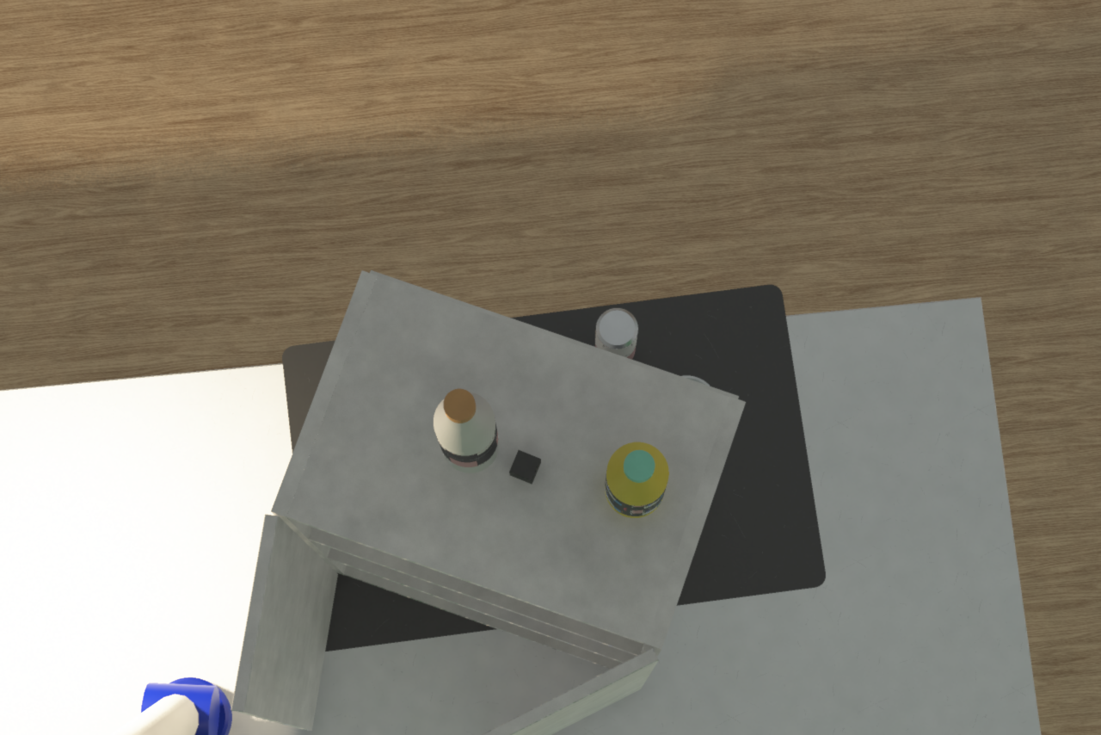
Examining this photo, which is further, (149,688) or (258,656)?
(149,688)

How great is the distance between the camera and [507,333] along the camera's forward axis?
2267 millimetres

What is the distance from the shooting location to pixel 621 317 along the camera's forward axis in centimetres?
273.4

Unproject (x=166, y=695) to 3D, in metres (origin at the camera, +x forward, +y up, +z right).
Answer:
(2.659, -0.402, -0.471)

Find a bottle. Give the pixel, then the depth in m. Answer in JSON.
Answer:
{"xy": [466, 431], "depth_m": 2.069}

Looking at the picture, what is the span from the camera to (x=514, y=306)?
3.507m

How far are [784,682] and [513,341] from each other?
0.748 metres

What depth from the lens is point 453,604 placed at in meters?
2.782

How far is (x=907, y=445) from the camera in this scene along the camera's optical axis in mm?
2834

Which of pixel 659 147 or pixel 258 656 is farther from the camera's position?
pixel 659 147

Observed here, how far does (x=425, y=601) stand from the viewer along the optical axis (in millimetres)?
2783

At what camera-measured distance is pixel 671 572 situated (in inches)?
87.23

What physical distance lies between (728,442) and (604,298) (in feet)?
4.215

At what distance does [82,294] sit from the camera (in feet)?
11.540

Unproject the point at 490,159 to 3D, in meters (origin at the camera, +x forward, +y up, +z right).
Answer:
(3.556, 0.341, -0.098)

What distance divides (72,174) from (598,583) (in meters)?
1.669

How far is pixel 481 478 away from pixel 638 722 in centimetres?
65.6

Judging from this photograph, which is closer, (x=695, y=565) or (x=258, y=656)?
(x=258, y=656)
